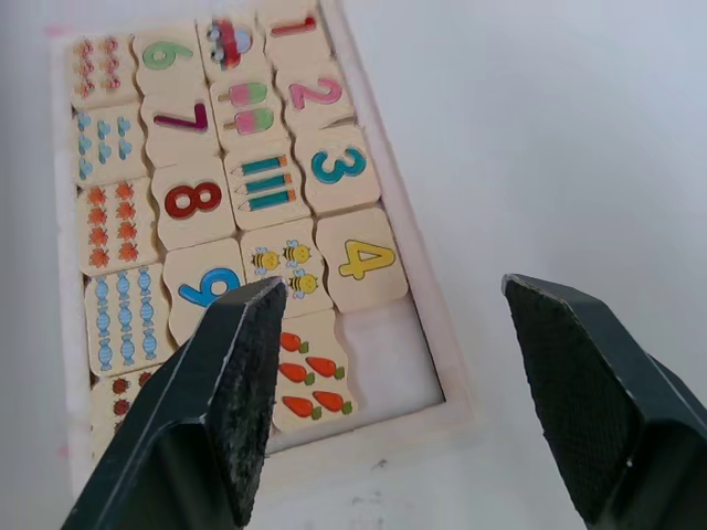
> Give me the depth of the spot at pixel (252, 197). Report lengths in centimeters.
The spot at pixel (252, 197) sits 16.5 centimeters from the camera.
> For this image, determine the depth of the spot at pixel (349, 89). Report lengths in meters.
The distance between the lens and the spot at pixel (349, 89) is 0.183 meters.
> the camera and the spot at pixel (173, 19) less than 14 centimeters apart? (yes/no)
no
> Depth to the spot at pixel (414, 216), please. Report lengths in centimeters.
From where the picture was taken, the spot at pixel (414, 216) is about 16.7 centimeters away.
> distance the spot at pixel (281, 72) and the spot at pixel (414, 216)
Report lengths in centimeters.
The real-world distance between the spot at pixel (281, 72) and the spot at pixel (414, 216) is approximately 8.6 centimeters.
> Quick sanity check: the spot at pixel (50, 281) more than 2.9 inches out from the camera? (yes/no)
yes
